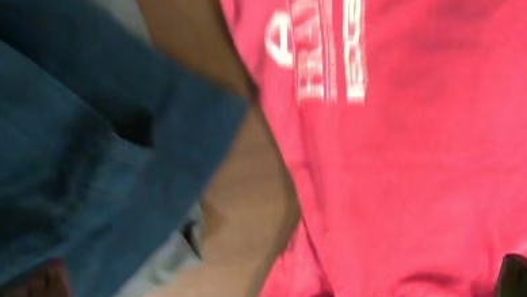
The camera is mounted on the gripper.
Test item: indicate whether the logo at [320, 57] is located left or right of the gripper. Right for the logo at [320, 57].
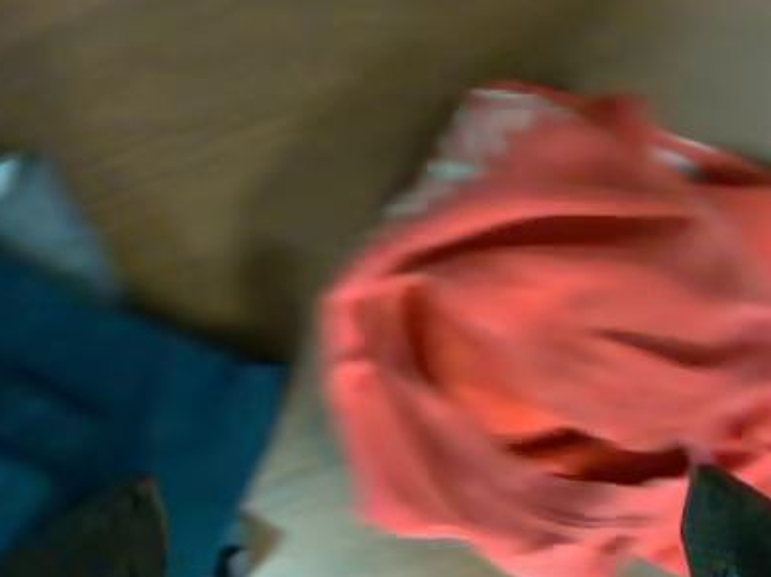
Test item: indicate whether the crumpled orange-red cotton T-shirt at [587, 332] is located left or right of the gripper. Right for the crumpled orange-red cotton T-shirt at [587, 332].
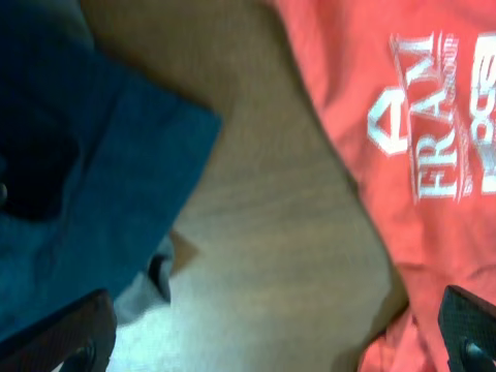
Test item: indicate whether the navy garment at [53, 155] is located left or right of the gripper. Left for the navy garment at [53, 155].
